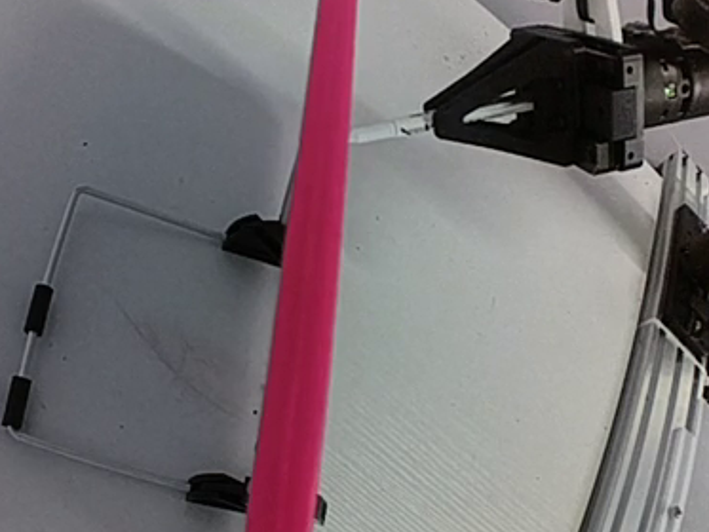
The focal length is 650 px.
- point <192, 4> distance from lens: 19.3 inches
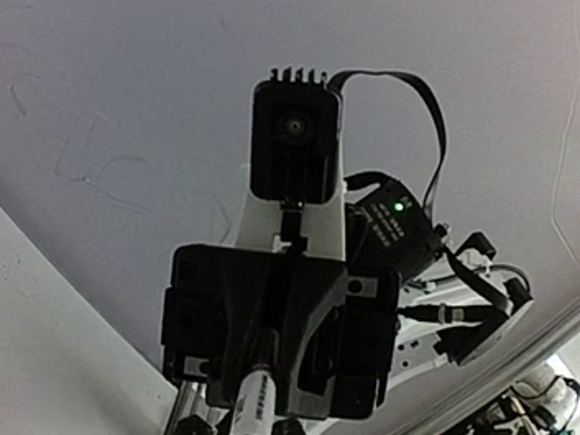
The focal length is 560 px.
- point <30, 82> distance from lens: 26.6 inches
